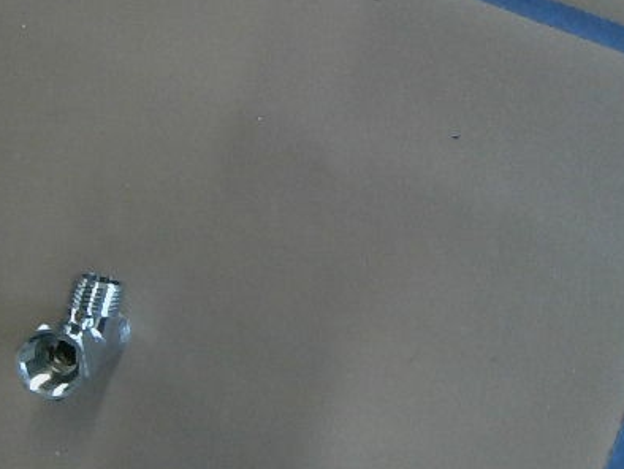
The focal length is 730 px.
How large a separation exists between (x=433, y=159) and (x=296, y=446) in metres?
0.13

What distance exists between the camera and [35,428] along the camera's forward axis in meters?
0.31

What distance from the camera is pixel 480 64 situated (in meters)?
0.29

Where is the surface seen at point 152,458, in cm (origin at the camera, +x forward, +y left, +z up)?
(31.2, 6.7, -9.4)

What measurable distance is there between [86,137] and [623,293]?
0.23m

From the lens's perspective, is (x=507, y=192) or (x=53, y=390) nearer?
(x=53, y=390)

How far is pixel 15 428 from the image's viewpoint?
31.4cm

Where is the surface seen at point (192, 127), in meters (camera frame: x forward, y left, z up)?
(0.302, 0.050, 0.044)

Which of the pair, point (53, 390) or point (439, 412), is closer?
point (53, 390)

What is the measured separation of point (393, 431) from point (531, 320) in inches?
2.85

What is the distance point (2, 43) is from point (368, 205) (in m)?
0.17

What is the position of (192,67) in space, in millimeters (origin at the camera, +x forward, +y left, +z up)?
(300, 49, 69)

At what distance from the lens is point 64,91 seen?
304mm

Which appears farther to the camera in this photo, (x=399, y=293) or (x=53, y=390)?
(x=399, y=293)

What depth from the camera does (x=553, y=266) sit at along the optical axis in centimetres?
29.8

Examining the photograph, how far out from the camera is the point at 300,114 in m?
0.30

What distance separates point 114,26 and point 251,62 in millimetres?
59

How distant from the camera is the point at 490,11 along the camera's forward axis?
0.29 meters

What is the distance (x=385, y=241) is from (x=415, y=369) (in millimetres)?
54

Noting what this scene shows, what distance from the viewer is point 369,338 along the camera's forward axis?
304mm

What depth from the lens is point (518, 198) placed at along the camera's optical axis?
0.30 m
